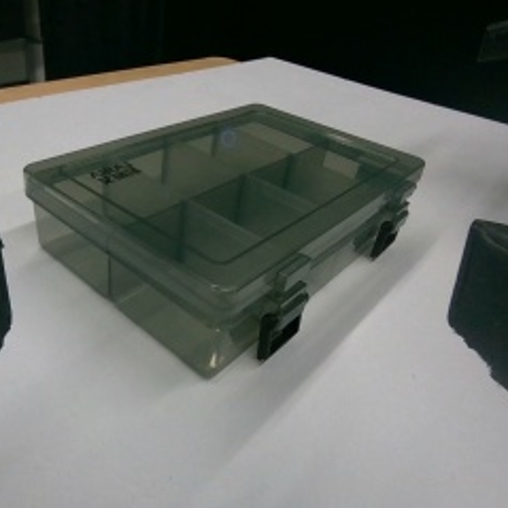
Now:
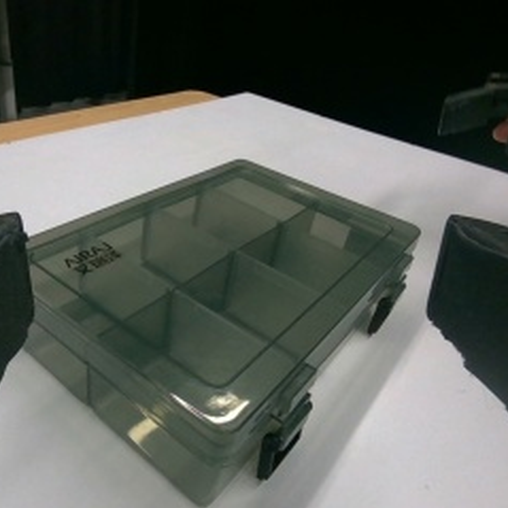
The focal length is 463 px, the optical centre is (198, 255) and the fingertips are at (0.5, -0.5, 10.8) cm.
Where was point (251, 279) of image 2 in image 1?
[261, 198]
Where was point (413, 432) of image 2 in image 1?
[405, 336]
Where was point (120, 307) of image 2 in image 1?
[140, 209]
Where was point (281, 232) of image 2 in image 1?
[292, 163]
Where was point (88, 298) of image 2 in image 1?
[111, 201]
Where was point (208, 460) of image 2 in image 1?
[210, 321]
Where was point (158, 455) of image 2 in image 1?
[168, 335]
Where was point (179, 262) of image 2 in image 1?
[194, 180]
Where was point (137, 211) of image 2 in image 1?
[157, 141]
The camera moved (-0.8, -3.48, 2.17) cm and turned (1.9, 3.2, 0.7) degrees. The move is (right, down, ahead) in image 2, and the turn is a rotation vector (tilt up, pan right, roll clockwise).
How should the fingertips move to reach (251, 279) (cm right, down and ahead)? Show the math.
Same point in image 1: (261, 198)
Lens distortion: small
With the camera's turn undone = (261, 198) rotated by (-1.9, -3.2, -0.7) degrees = (234, 213)
Parallax in y = 213 - 279 = -66 px
Pixels from centre = 213 - 255 = -42 px
Depth = (focal length * move down - pixels from centre * move ahead) / parallax = (463 * (-3.48) - (-42) * 2.17) / (-66) = (-1611.24 - (-91.14)) / (-66) = -1520.1 / (-66) = 23.0 cm
Right of the camera = (x - centre x) * depth / focal length = (251 - 198) * 23.0 / 463 = 2.6 cm
Down from the camera = (y - centre y) * depth / focal length = (279 - 255) * 23.0 / 463 = 1.2 cm
From the fingertips = (right, down, depth) - fingertips = (2.6, 1.2, 23.0) - (0.5, -0.5, 10.8) = (2.1, 1.7, 12.2) cm
If I closed now, would that point be between the fingertips? no
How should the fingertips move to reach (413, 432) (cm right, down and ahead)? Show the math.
Same point in image 1: (405, 336)
Lens distortion: small
With the camera's turn undone = (405, 336) rotated by (-1.9, -3.2, -0.7) degrees = (377, 348)
Parallax in y = 348 - 432 = -84 px
Pixels from centre = 348 - 255 = 93 px
Depth = (focal length * move down - pixels from centre * move ahead) / parallax = (463 * (-3.48) - 93 * 2.17) / (-84) = (-1611.24 - 201.81) / (-84) = -1813.05 / (-84) = 21.6 cm
Right of the camera = (x - centre x) * depth / focal length = (413 - 198) * 21.6 / 463 = 10.0 cm
Down from the camera = (y - centre y) * depth / focal length = (432 - 255) * 21.6 / 463 = 8.3 cm
From the fingertips = (right, down, depth) - fingertips = (10.0, 8.3, 21.6) - (0.5, -0.5, 10.8) = (9.5, 8.8, 10.8) cm
If I closed now, would that point be between the fingertips? no
